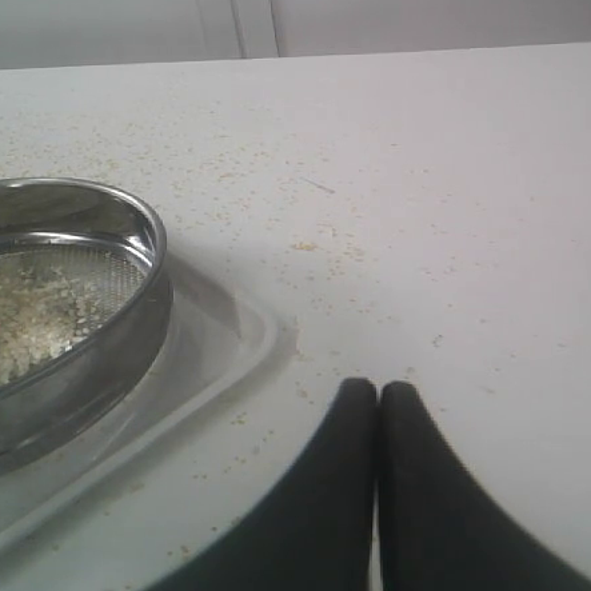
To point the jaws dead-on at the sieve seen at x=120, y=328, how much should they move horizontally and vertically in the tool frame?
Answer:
Left: 4.4 in and down: 2.5 in.
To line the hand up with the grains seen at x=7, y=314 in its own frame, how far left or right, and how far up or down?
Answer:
Left: 7.4 in and down: 3.0 in.
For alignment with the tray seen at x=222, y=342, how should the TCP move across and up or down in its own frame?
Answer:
Left: 3.1 in and down: 3.7 in.
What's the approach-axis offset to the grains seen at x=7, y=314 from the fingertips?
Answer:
Around 8.2 in.
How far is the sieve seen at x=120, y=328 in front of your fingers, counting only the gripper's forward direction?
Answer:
Around 6.5 in.
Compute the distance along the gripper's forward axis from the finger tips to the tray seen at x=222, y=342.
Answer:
Around 8.2 in.
